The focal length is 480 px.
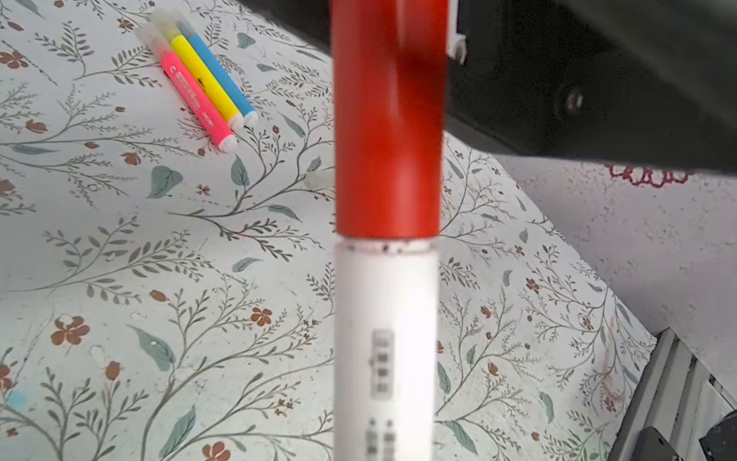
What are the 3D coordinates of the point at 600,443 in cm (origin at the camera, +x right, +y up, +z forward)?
(20.2, -17.4, 40.3)

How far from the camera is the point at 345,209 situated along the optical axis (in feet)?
0.22

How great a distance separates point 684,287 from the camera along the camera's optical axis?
587mm

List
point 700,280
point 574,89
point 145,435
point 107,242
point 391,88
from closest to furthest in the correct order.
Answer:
point 391,88 → point 574,89 → point 145,435 → point 107,242 → point 700,280

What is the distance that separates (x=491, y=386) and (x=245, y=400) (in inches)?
7.93

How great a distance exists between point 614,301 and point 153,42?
556 mm

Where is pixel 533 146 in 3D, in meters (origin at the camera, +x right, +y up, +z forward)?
(0.037, 0.018, 0.108)

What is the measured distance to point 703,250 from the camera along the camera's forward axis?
0.56 metres

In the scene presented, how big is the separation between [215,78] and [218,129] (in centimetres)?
5.8

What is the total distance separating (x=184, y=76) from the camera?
40.3cm

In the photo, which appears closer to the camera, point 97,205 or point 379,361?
point 379,361

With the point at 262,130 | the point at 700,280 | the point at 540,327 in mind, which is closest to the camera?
the point at 262,130

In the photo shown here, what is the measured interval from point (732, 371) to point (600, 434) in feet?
0.97

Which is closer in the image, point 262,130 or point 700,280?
point 262,130

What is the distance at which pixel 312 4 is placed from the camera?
8.5 centimetres

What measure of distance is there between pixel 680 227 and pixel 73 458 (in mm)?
637

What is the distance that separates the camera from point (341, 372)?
0.222 ft

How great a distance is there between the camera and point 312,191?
41.5cm

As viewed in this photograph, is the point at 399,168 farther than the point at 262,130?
No

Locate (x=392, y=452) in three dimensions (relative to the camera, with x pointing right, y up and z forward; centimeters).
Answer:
(0.3, -3.0, 6.7)

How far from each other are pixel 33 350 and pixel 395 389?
0.24m

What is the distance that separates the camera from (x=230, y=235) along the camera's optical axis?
342 millimetres

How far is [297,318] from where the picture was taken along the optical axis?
32.6cm
